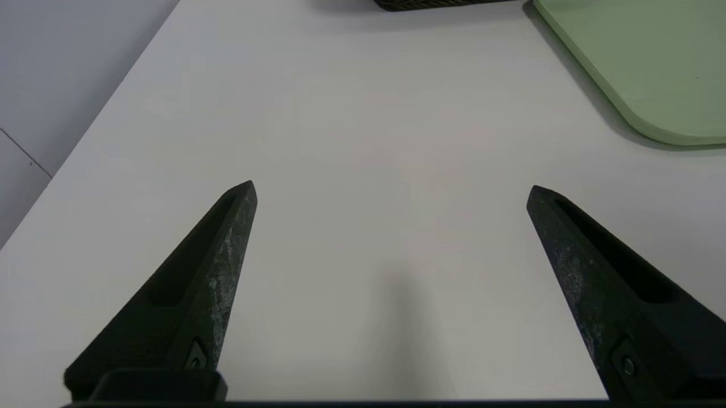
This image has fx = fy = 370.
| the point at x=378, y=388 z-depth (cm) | 16.3 |
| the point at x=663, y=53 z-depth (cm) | 32.4 |
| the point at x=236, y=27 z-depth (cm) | 41.3 |
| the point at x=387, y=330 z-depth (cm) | 18.0 |
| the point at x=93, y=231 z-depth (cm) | 23.1 |
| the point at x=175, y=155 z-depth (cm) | 27.5 |
